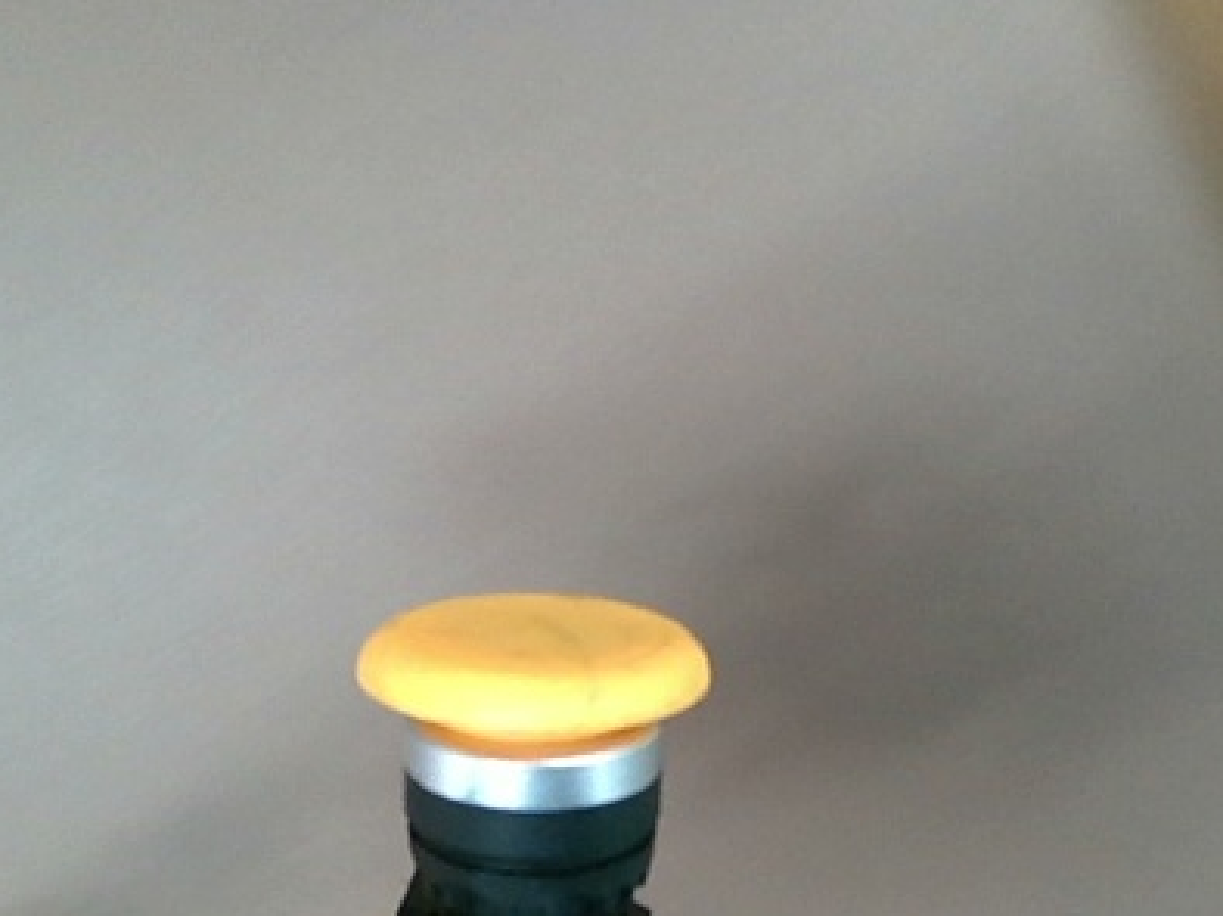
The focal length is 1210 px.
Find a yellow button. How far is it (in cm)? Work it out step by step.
Pixel: (507, 666)
Opposite edges: (358, 669), (709, 669)
Span in pixels = 709 - 358 = 351 px
True span ~ 3.9 cm
Distance from the camera = focal length * true span / span in pixels = 1210 * 3.9 / 351 = 13.4 cm
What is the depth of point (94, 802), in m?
0.28
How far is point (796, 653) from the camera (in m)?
0.29
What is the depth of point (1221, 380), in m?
0.29
